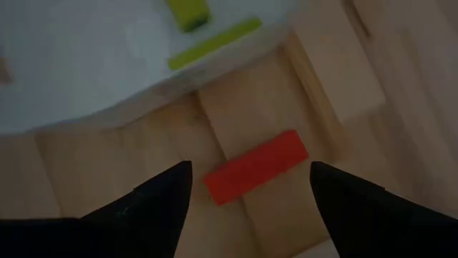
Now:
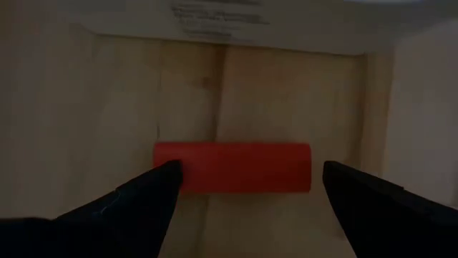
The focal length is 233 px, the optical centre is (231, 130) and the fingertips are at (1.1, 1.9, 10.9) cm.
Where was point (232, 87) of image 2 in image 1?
[213, 113]
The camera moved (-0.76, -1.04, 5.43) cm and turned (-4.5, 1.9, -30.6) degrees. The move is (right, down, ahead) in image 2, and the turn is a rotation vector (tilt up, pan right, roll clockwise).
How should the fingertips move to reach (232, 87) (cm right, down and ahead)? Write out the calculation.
Match in image 1: (213, 113)
Lens distortion: small
Corrected for the turn = (213, 113) rotated by (4.5, -1.9, 30.6) degrees = (221, 86)
Shift in x = 221 - 232 = -11 px
Pixels from centre = 221 - 231 = -10 px
Depth = (focal length * move right - pixels from centre * move ahead) / shift = (233 * (-0.76) - (-10) * 5.43) / (-11) = (-177.08 - (-54.3)) / (-11) = -122.78 / (-11) = 11.2 cm
Right of the camera = (x - centre x) * depth / focal length = (232 - 231) * 11.2 / 233 = 0.0 cm
Down from the camera = (y - centre y) * depth / focal length = (87 - 130) * 11.2 / 233 = -2.1 cm
From the fingertips = (right, down, depth) - fingertips = (0.0, -2.1, 11.2) - (1.1, 1.9, 10.9) = (-1.1, -4.0, 0.3) cm
Between the fingers? no
